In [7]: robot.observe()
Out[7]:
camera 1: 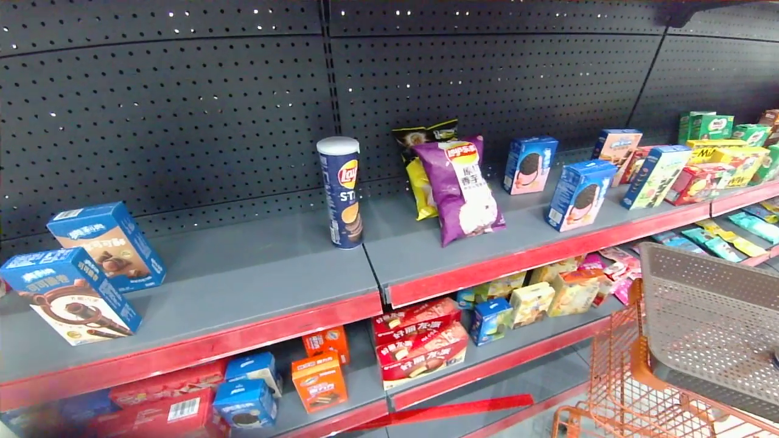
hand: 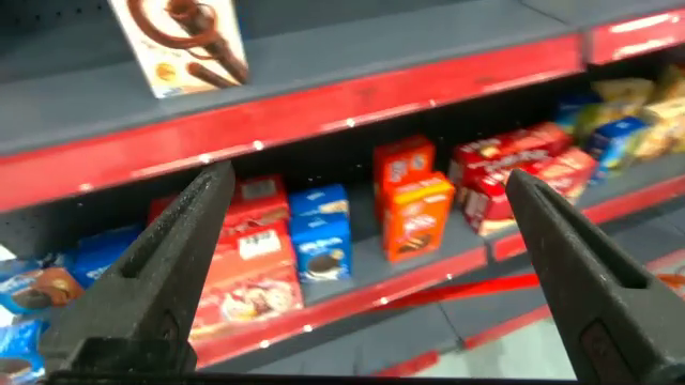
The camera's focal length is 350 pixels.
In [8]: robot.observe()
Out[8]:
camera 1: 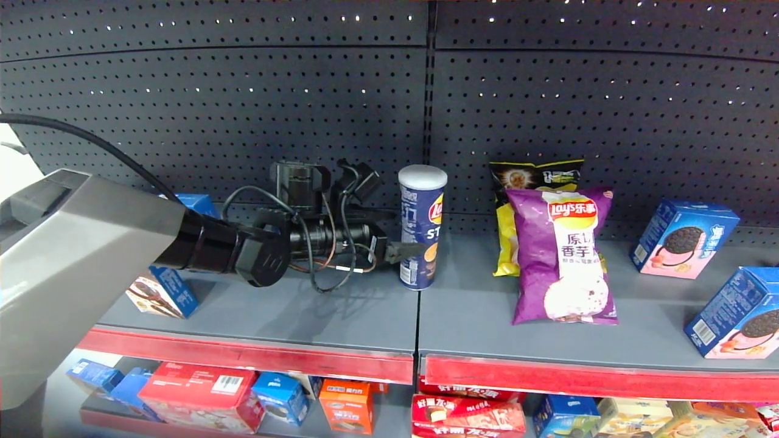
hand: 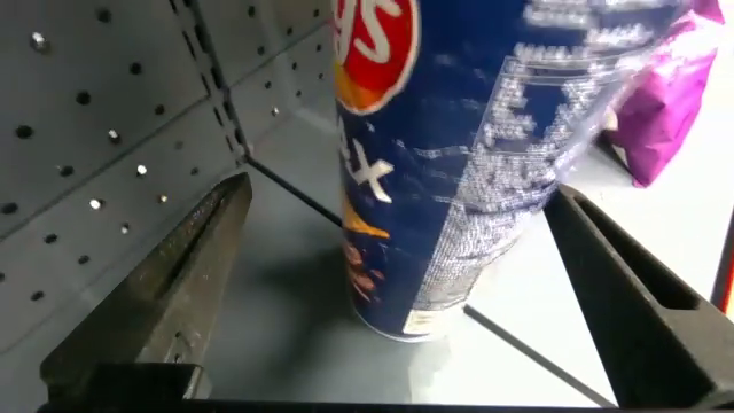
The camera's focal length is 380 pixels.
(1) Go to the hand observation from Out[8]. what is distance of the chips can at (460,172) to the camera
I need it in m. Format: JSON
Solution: {"answer_m": 0.082}
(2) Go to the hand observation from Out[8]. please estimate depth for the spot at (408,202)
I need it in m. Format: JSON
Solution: {"answer_m": 0.094}
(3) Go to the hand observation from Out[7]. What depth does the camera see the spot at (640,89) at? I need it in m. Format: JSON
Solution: {"answer_m": 0.798}
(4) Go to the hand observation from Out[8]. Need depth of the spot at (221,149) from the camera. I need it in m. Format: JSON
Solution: {"answer_m": 0.229}
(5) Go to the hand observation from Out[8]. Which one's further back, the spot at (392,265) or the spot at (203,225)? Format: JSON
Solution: {"answer": "spot at (392,265)"}
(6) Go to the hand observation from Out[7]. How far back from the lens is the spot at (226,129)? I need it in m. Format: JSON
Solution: {"answer_m": 0.314}
